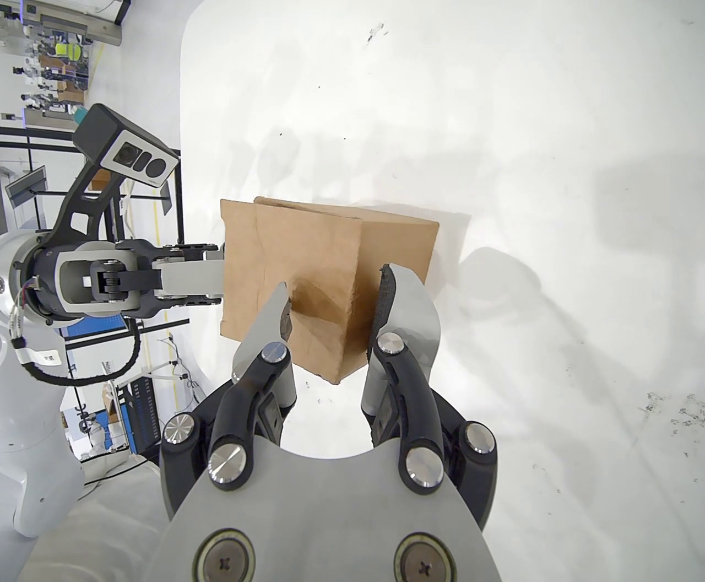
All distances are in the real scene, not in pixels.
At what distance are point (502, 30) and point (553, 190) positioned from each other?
8.6cm

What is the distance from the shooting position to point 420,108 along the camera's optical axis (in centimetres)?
15.8

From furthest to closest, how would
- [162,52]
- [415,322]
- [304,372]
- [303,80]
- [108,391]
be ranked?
[108,391] → [162,52] → [304,372] → [303,80] → [415,322]

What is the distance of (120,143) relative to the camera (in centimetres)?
16.9

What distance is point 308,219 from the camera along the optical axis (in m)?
0.12

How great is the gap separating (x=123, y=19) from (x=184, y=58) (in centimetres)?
414.5

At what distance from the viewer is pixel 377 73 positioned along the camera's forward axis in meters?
0.17

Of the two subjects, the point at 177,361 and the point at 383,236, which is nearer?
the point at 383,236

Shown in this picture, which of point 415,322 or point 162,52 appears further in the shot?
point 162,52

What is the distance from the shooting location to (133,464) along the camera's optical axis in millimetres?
595

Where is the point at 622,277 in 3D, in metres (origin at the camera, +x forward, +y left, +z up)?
(0.105, -0.124, 0.001)

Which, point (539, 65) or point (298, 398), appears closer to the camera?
point (539, 65)

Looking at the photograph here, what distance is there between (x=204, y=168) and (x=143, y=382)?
2.70 meters

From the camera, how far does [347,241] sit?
10.6 centimetres

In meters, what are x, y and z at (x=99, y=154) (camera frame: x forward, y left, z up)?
(0.163, 0.156, 0.082)

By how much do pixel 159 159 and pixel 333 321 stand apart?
19.8 centimetres

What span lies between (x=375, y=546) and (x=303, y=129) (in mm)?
265

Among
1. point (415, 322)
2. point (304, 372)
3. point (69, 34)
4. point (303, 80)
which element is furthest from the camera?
point (69, 34)

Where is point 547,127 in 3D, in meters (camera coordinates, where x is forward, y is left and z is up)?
(0.117, -0.098, 0.072)

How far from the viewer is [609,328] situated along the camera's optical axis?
0.11 m

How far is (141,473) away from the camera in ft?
1.88

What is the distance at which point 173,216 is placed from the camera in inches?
86.95

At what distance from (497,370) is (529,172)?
108mm
